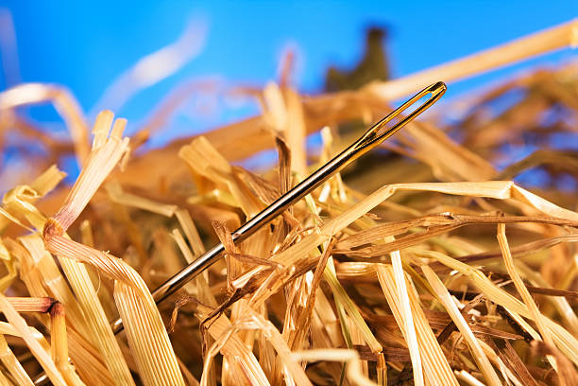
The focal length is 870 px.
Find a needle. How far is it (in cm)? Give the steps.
Pixel: (300, 192)
Edge pixels: (34, 382), (445, 84)
Span in the image = sqrt((445 - 34)^2 + (382 - 84)^2) = 508 px
True span ≈ 5.2 cm
Depth = focal length * true span / span in the image = 870 * 5.2 / 508 = 8.9 cm
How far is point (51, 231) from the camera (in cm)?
8.9
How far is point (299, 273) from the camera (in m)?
0.09
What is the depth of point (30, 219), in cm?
9.9
